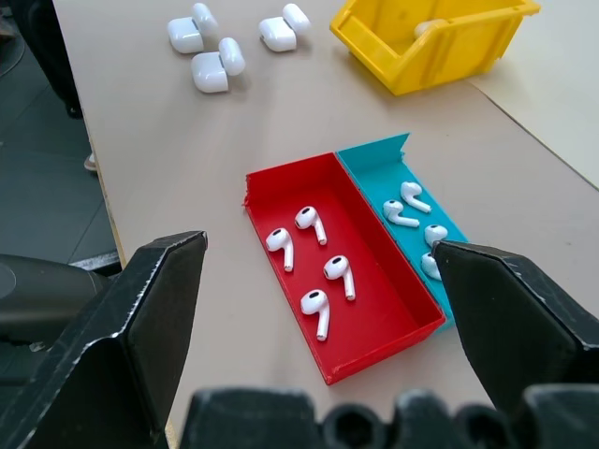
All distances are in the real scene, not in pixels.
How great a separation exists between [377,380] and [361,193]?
0.123m

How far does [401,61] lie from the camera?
0.346 meters

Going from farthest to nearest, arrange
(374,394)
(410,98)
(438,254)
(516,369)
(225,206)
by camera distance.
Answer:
(410,98) > (225,206) > (374,394) > (438,254) > (516,369)

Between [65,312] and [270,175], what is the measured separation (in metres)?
0.290

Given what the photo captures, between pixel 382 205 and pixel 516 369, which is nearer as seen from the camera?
pixel 516 369

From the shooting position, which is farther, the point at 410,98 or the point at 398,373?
the point at 410,98

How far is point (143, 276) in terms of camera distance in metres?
0.068

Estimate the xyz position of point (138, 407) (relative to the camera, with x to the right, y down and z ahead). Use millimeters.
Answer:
(-27, 31, 63)

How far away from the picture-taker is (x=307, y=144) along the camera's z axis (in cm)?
32.5

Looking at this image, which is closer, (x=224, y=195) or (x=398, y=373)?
(x=398, y=373)

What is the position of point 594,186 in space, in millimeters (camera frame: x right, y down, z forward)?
(261, -33, 316)

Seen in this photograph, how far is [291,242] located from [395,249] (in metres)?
0.070

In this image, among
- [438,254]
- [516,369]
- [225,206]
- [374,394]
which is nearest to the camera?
[516,369]

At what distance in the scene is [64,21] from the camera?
16.12 inches

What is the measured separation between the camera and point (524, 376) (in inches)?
2.63

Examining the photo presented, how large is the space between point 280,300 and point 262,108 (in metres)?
0.195

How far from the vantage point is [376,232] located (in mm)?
253

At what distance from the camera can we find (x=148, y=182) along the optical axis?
0.933 ft

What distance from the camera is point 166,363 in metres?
0.069

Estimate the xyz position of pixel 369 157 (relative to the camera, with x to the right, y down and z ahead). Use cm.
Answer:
(6.1, -5.4, 30.1)

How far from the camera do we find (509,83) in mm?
407

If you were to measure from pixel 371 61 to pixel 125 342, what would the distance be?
38.3cm

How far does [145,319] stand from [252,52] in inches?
15.71
